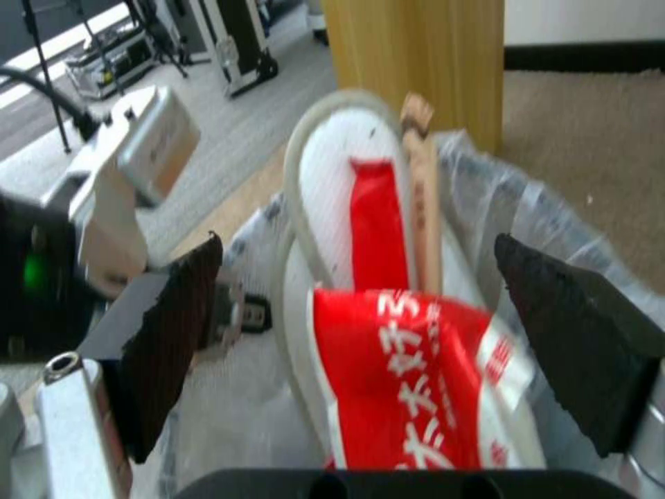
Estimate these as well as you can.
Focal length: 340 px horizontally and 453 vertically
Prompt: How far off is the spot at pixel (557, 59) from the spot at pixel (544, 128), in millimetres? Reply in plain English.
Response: Measured in 3D, the distance from the spot at pixel (544, 128) to the spot at pixel (557, 59) is 191 mm.

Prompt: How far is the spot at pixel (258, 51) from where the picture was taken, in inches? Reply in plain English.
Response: The spot at pixel (258, 51) is at a depth of 53.6 in.

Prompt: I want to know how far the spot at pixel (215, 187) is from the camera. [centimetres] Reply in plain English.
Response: The distance from the camera to the spot at pixel (215, 187) is 95.8 cm.

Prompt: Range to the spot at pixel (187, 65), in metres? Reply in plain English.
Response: From the lens, the spot at pixel (187, 65) is about 2.079 m away.

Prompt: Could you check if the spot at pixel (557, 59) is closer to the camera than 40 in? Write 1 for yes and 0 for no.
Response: 1

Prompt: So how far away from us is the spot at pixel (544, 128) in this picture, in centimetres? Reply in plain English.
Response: The camera is separated from the spot at pixel (544, 128) by 66.8 cm.

